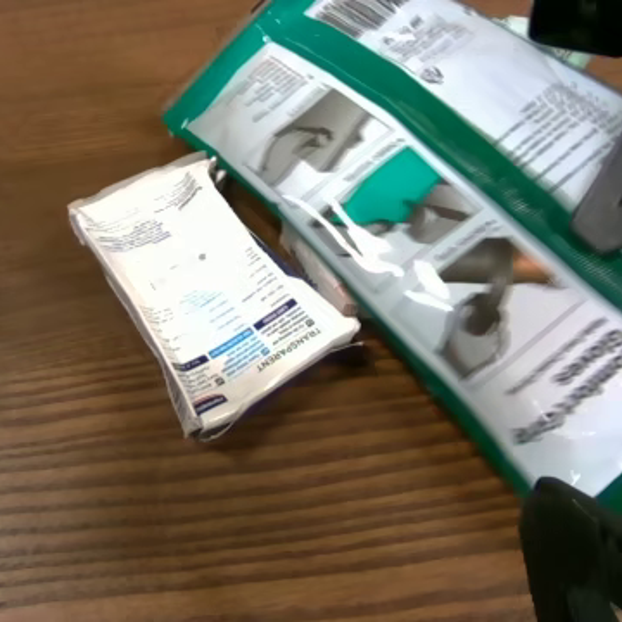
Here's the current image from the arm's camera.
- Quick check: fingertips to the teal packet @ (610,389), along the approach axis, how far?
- Roughly 8.2 cm ahead of the tips.
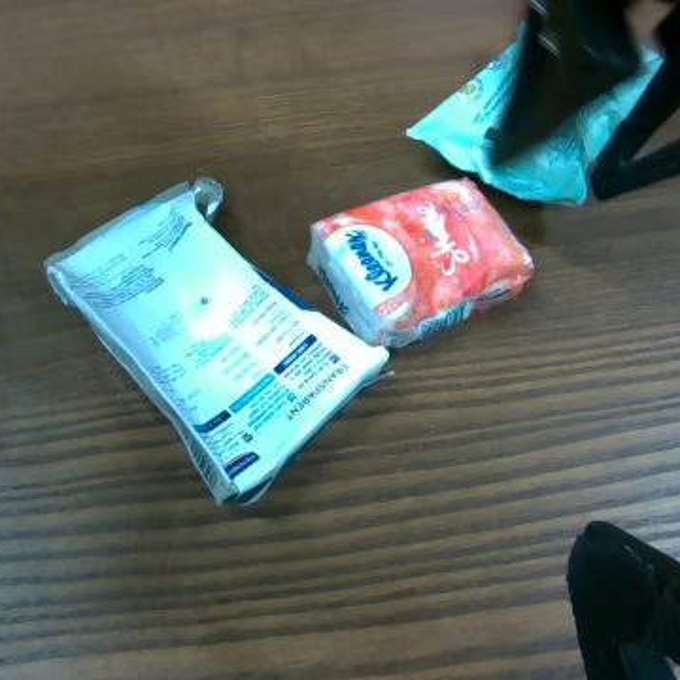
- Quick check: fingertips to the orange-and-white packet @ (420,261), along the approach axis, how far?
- Roughly 14.8 cm ahead of the tips.
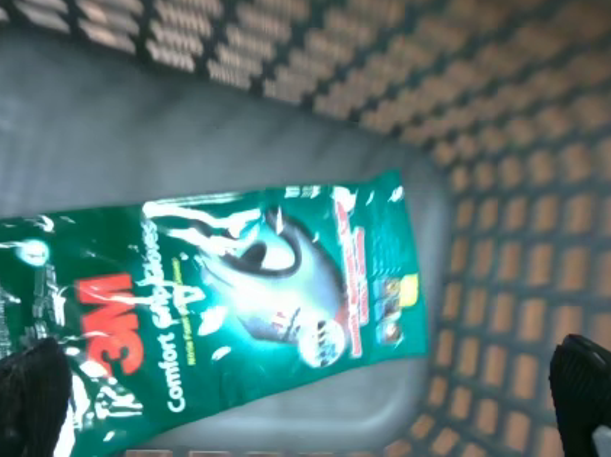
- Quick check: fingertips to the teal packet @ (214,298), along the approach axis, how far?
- Roughly 16.3 cm ahead of the tips.
